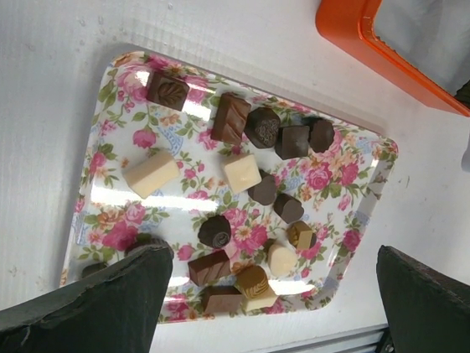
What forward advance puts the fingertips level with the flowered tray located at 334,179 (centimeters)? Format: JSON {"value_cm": 17.9}
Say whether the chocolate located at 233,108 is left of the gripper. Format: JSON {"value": true}
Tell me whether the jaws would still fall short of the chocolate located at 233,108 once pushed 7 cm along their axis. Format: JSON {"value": true}
